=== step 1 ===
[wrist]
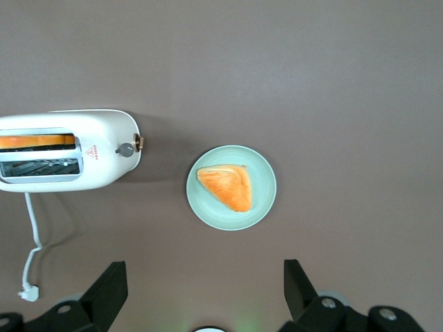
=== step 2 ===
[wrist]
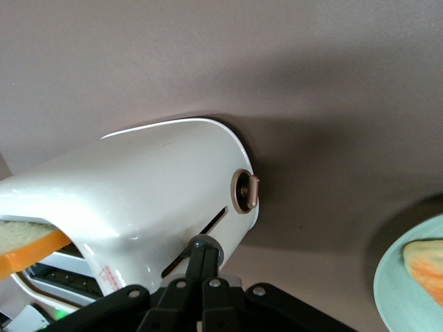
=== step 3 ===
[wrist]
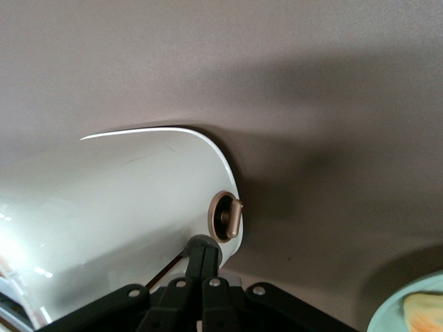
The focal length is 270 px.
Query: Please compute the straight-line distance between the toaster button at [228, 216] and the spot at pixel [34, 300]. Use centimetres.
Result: About 12.5 cm.
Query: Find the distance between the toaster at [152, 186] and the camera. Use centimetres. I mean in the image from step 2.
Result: About 16.6 cm.
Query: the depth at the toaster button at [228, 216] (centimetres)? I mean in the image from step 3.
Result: About 20.4 cm.
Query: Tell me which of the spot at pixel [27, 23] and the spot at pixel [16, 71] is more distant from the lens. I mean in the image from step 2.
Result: The spot at pixel [16, 71].
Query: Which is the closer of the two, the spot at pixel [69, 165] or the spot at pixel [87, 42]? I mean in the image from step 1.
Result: The spot at pixel [69, 165].
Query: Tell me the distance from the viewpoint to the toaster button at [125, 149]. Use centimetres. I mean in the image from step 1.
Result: About 44.4 cm.
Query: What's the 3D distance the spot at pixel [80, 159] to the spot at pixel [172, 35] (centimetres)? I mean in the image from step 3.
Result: About 12.6 cm.
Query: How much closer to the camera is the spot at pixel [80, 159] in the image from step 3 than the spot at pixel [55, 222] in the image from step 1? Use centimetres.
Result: 44.6 cm.
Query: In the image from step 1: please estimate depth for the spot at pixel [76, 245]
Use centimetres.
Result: About 64.0 cm.
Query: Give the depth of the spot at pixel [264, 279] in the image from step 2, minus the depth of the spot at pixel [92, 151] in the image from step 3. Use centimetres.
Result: 13.4 cm.
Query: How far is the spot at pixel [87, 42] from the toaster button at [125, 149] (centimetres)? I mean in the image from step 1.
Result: About 27.2 cm.
